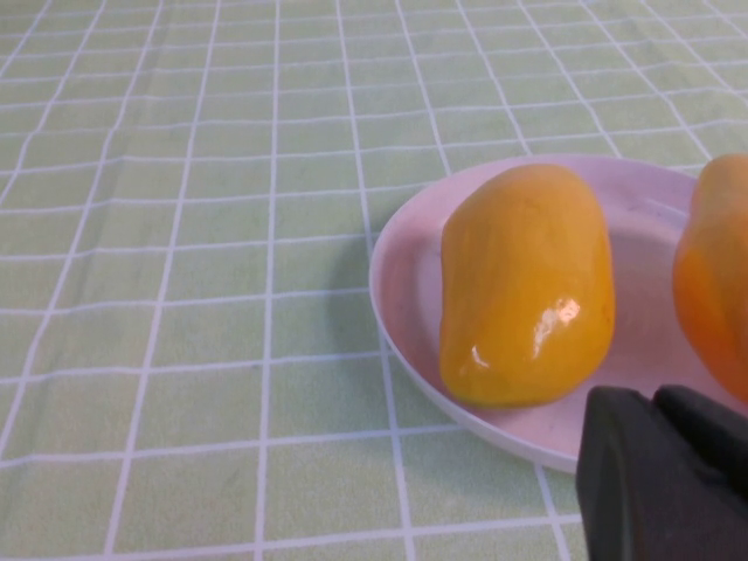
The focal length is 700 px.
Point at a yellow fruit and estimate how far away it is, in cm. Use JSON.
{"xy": [528, 300], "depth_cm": 22.9}
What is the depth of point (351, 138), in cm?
42.2
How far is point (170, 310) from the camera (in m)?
0.312
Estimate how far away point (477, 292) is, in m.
0.240
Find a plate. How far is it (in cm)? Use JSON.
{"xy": [645, 198], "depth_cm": 34.9}
